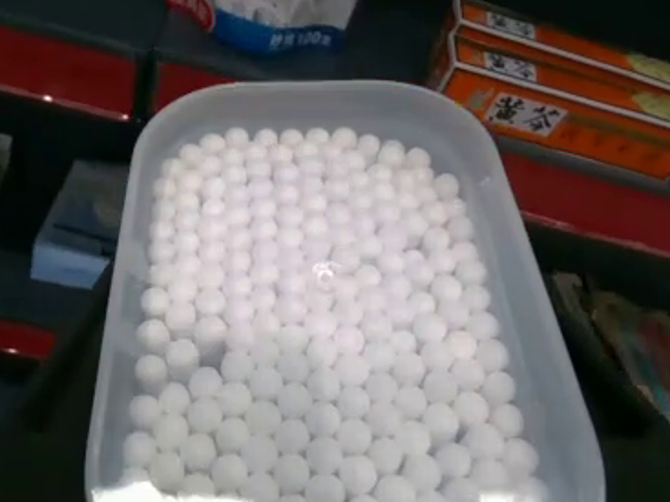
1. Which is further off, point (8, 245) or point (234, 41)?
Point (8, 245)
2. Distance of point (8, 245) relative to point (234, 41)?
19.6 inches
3. Compared with point (234, 42), is point (429, 11) closer to the camera?
Nope
4. Which sits further from the lens, point (19, 296) or point (53, 42)?
Point (19, 296)
5. From the camera, how far is point (99, 6)?
15.4 inches
